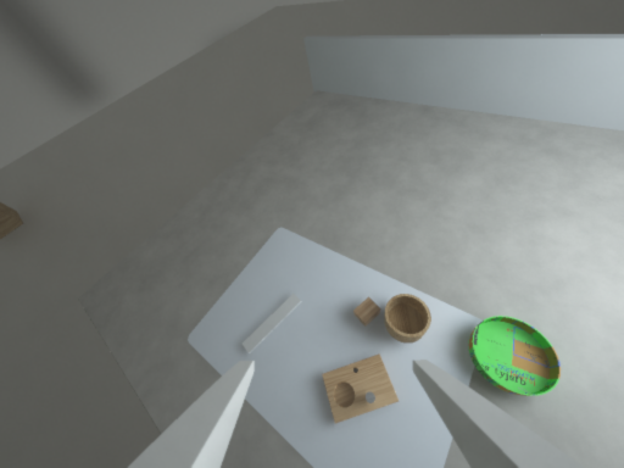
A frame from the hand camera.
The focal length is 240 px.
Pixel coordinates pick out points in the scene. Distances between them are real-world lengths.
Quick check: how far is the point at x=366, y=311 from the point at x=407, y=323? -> 7 centimeters
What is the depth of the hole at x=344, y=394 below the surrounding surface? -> 1 centimeter
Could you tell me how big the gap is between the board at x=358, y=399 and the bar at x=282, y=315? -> 11 centimeters
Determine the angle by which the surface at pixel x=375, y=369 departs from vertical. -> 90°
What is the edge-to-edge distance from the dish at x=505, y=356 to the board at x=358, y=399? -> 12 centimeters
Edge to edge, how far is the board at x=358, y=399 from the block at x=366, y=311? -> 5 centimeters
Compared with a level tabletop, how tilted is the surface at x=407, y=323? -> 0°
